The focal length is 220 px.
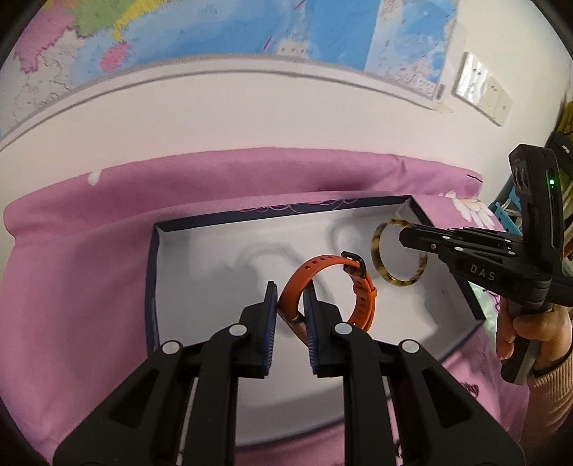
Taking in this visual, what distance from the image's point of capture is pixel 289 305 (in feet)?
0.367

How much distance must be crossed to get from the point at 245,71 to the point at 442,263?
11.94 inches

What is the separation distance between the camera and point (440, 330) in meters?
0.171

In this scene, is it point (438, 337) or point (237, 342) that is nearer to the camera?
point (237, 342)

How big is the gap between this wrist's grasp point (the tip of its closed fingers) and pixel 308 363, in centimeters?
6.8

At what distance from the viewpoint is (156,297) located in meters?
0.143

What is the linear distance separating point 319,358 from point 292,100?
0.242 meters

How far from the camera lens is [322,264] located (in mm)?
128

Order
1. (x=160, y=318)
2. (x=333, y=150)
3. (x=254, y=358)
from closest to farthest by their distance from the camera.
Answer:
(x=254, y=358), (x=160, y=318), (x=333, y=150)

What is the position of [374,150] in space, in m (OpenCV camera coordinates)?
(0.127, -0.121, 0.294)

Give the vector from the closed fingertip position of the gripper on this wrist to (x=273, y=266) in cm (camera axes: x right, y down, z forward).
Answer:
(-1.4, -0.4, 6.4)

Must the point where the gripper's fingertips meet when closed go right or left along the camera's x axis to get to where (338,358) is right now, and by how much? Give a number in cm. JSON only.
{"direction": "right", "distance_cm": 1.7}

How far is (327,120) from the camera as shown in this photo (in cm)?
24.5

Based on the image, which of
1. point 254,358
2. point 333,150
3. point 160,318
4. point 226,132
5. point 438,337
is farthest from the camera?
point 333,150

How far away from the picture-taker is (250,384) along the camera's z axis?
0.421 feet

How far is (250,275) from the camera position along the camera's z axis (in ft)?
0.606

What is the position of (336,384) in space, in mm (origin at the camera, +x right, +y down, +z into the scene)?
(36, 116, 135)

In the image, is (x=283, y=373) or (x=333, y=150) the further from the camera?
(x=333, y=150)

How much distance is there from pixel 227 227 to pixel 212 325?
9.1 centimetres

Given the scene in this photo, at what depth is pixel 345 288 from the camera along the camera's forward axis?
19.1cm

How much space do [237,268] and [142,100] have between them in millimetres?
204

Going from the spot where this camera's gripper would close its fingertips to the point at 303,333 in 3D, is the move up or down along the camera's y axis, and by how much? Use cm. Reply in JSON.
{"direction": "down", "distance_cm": 2.2}

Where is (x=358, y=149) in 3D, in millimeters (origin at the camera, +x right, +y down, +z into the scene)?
(99, -117, 288)

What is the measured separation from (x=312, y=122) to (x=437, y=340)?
28.1 centimetres

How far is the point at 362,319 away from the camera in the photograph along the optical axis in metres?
0.135

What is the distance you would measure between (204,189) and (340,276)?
0.178m
